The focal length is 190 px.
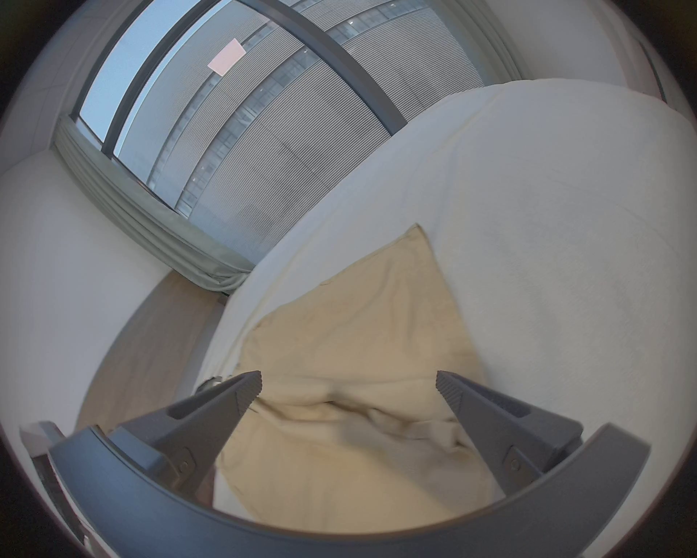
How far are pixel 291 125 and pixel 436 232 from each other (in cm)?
114.5

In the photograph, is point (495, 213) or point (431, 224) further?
point (431, 224)

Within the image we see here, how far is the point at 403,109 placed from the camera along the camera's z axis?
0.796 metres

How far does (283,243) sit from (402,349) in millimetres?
904

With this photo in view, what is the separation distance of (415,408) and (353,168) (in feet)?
4.102

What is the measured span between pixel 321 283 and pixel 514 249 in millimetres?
294

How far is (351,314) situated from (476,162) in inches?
12.45

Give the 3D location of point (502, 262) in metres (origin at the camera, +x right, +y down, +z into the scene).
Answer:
(0.140, -0.015, 0.139)

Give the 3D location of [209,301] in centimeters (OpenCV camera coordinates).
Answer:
(-92.8, 14.6, 109.0)

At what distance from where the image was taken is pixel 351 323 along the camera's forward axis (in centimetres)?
23.6

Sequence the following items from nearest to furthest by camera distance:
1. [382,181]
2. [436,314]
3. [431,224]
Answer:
[436,314] < [431,224] < [382,181]

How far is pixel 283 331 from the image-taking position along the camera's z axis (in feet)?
1.108

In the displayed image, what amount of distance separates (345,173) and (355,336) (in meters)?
1.146

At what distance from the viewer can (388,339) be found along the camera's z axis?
18.5 cm

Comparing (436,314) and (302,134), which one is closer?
(436,314)

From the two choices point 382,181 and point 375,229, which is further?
point 382,181

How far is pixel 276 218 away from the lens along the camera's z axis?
116.9 cm

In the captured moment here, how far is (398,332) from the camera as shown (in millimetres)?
181

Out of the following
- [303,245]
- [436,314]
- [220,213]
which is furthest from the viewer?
[220,213]

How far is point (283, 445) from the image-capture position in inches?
7.29

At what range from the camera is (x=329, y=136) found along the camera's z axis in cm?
96.0

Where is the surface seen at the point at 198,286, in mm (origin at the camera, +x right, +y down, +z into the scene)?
(-1022, 47, 1082)

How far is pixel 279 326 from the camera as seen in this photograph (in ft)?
1.183
